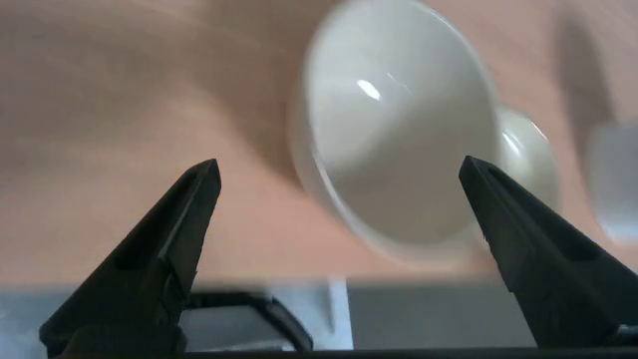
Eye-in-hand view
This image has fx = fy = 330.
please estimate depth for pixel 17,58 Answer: About 13.2cm.
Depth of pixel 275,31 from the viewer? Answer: About 19.9cm.
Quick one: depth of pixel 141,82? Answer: About 15.5cm.
